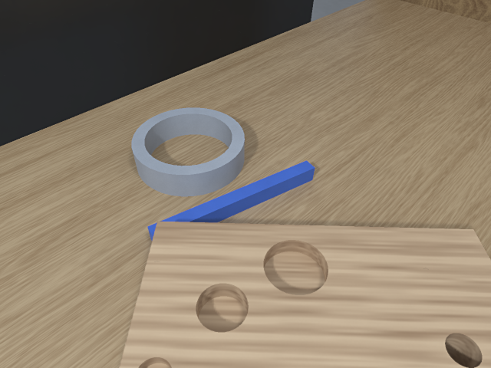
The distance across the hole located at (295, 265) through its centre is 3.8 cm.
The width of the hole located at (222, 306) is 2.8 cm.
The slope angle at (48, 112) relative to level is 90°.
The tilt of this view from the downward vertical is 46°.
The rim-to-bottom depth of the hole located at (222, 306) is 1.4 cm.
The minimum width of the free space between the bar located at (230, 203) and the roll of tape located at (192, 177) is 2.0 cm.
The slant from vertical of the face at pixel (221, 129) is 0°.
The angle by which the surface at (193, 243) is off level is 0°.
